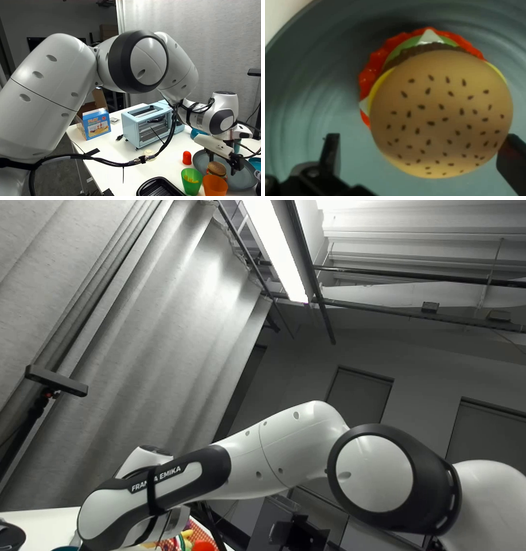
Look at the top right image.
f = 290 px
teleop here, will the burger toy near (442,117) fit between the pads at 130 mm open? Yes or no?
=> yes
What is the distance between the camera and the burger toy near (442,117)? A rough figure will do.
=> approx. 126 mm
